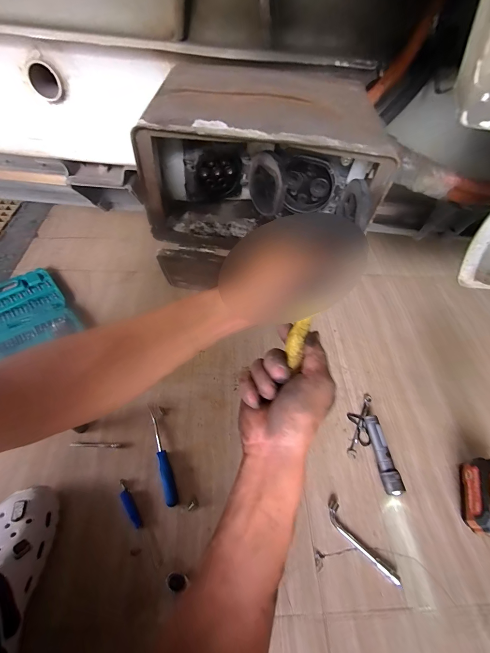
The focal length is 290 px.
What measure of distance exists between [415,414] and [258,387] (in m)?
0.56

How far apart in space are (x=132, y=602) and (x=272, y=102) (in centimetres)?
70.3

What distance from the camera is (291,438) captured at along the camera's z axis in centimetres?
24.6

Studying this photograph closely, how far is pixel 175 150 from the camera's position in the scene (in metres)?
0.34

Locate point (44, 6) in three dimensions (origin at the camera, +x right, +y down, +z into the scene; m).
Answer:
(-0.240, -0.381, 0.344)

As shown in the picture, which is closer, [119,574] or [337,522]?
[119,574]

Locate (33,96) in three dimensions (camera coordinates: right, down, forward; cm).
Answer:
(-29.5, -31.8, 39.7)

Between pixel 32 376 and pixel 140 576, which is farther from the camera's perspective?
pixel 140 576

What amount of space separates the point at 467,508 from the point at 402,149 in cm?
62.8

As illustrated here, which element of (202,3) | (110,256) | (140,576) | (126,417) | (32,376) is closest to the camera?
(32,376)

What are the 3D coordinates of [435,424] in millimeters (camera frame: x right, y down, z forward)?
(424, 220, 659)

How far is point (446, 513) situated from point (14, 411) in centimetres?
69.4

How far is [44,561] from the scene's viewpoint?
44.8 centimetres

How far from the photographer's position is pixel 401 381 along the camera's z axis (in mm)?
736

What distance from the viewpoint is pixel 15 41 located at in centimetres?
35.0

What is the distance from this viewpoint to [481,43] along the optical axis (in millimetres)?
206

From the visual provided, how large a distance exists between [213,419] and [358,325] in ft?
1.59

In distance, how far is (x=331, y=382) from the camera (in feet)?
0.86

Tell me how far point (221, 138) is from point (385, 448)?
1.999ft

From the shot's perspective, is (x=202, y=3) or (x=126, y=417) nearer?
(x=202, y=3)

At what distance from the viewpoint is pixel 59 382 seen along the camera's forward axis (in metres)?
0.24

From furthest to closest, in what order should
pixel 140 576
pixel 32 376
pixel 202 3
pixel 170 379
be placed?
pixel 170 379 > pixel 140 576 > pixel 202 3 > pixel 32 376

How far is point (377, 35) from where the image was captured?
1.250 ft
